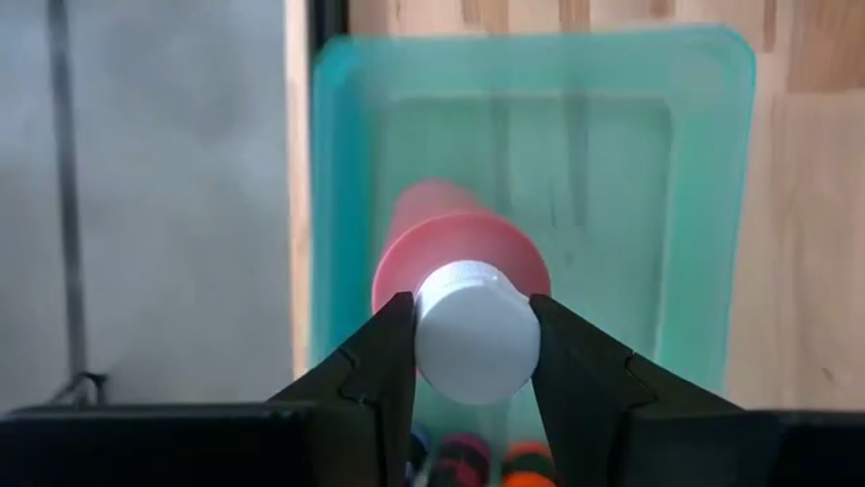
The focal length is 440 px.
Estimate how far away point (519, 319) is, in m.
0.090
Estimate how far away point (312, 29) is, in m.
0.255
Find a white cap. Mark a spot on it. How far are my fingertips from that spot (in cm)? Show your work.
Where the fingertips would meet: pixel (476, 323), depth ≈ 11.0 cm
White cap: pixel (479, 332), depth ≈ 9.0 cm
Forward = object depth - fingertip depth = 9.0 - 11.0 = -2.0 cm
Right of the fingertips ≈ -0.1 cm
Down from the fingertips ≈ -0.2 cm
Total distance = sqrt(forward^2 + right^2 + down^2) = sqrt((-2.0)^2 + (-0.1)^2 + (-0.2)^2) = 2.0 cm
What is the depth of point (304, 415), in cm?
3.8
